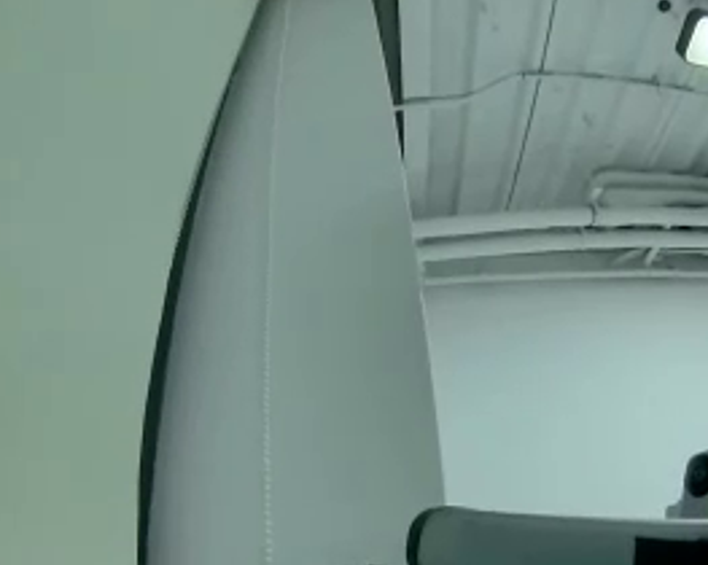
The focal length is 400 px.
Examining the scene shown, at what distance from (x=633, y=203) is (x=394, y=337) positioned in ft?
7.948

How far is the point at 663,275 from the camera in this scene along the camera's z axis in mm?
2333

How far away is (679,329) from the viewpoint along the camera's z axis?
221.3cm

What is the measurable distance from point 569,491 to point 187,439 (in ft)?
7.397

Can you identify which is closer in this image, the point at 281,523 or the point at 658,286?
the point at 281,523

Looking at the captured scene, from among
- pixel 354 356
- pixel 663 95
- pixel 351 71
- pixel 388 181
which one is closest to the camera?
pixel 354 356

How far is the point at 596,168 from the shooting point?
2173 millimetres

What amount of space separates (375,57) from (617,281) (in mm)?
2495

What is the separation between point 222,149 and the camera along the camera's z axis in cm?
52.4

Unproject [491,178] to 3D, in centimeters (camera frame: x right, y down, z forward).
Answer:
(76.9, -60.7, 228.0)

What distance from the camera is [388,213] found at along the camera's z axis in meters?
0.416

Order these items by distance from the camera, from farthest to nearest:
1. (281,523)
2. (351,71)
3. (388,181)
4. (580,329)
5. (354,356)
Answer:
(580,329) > (351,71) > (388,181) > (354,356) > (281,523)

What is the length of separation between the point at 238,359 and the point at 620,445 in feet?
7.917

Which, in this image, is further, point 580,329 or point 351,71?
point 580,329

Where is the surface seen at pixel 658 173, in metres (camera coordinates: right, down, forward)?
(1.800, -0.735, 2.143)

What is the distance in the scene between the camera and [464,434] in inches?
81.90

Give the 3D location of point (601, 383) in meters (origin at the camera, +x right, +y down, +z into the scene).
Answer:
(1.467, 0.545, 2.118)

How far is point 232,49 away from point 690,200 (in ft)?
8.665

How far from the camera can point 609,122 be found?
1.924 metres

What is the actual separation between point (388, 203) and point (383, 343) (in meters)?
0.160

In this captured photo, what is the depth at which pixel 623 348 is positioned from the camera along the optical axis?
7.231 feet

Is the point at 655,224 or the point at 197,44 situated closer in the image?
the point at 197,44

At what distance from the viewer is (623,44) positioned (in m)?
1.582
